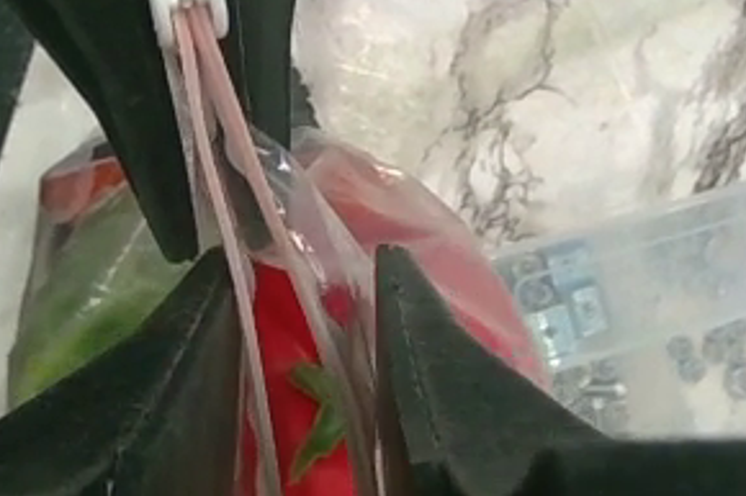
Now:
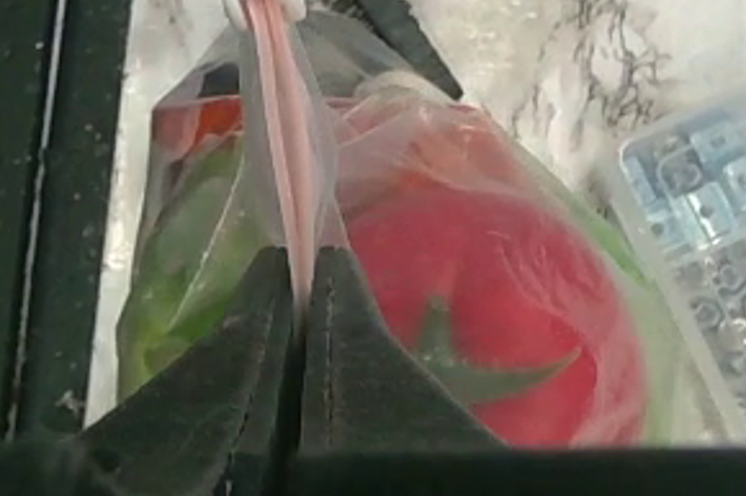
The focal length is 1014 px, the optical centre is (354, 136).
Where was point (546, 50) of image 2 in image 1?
[430, 153]
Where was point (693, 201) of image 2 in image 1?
[540, 320]
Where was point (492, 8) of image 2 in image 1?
[387, 105]
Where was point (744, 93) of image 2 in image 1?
[602, 227]
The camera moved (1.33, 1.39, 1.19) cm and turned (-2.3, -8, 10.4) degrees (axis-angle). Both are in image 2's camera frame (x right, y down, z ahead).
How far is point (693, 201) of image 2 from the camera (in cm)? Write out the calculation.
In image 1: (540, 320)
Lens distortion: small
Corrected for the turn = (540, 320) rotated by (2.3, 8, -10.4) degrees = (717, 234)
Parallax in y = 234 - 201 = 33 px
Pixels from centre = 234 - 136 = 98 px
Depth = (focal length * move down - pixels from centre * move ahead) / parallax = (1014 * 1.39 - 98 * 1.19) / 33 = (1409.46 - 116.62) / 33 = 1292.84 / 33 = 39.2 cm
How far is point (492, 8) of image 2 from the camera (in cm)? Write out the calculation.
In image 1: (387, 105)
Lens distortion: small
Corrected for the turn = (387, 105) rotated by (2.3, 8, -10.4) degrees = (520, 45)
Parallax in y = 45 - 8 = 37 px
Pixels from centre = 45 - 136 = -91 px
Depth = (focal length * move down - pixels from centre * move ahead) / parallax = (1014 * 1.39 - (-91) * 1.19) / 37 = (1409.46 - (-108.29)) / 37 = 1517.75 / 37 = 41.0 cm
